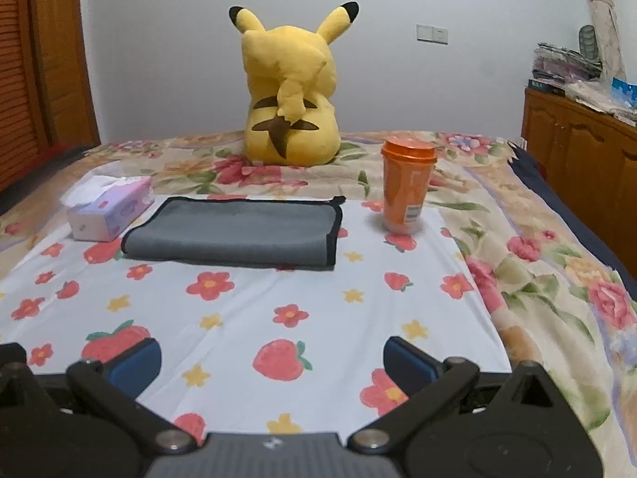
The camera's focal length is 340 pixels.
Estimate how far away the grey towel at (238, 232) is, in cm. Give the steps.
Actual size ≈ 30.6 cm
Opposite edges: (127, 232), (337, 232)
Size in pixels = 337 - 127 = 210 px
Distance from the camera = focal length * actual size / size in pixels = 340 * 30.6 / 210 = 49.5 cm
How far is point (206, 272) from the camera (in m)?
0.424
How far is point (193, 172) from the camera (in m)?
0.829
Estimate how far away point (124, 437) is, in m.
0.053
